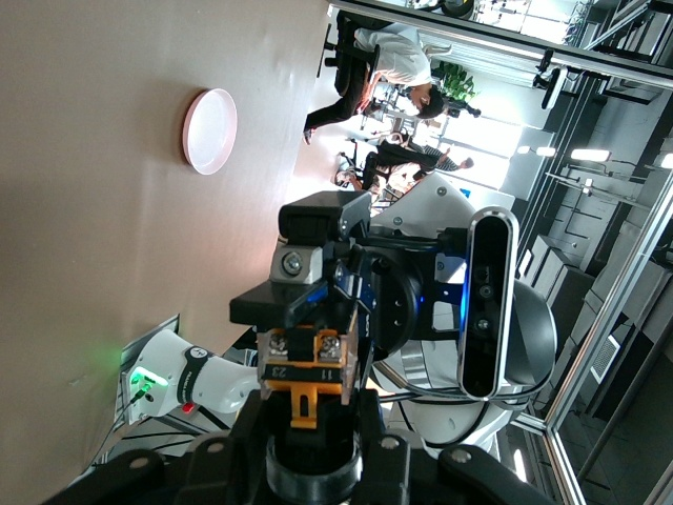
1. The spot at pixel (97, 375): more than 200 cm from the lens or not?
No.
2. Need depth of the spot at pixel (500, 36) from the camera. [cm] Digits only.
121.2
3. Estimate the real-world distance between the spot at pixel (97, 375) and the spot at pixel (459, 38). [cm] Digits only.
132.7
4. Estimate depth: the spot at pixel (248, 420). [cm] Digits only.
13.5
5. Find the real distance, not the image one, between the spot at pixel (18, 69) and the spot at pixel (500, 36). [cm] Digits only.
121.3
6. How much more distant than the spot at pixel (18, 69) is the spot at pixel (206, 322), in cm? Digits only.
72.7
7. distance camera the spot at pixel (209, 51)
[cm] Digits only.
81.0
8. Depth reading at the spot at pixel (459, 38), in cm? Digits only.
125.5
